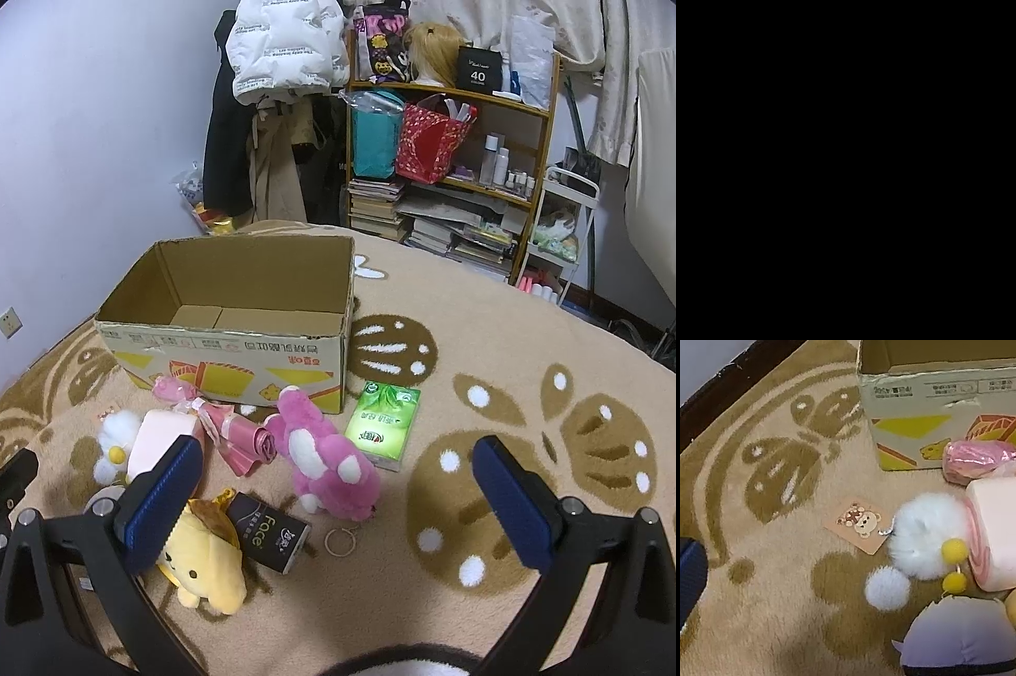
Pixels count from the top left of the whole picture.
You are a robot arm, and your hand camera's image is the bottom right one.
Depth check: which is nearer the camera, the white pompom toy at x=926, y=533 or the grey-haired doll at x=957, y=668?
The grey-haired doll, by the look of it.
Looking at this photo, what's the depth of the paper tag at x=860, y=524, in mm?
305 mm or so.
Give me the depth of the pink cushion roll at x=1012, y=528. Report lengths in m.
0.220 m or so.
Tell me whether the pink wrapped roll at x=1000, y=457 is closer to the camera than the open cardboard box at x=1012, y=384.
no
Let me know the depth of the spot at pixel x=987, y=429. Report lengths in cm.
Around 26.8 cm.
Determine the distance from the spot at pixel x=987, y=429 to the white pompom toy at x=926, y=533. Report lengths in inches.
Around 3.9 in, point to point.
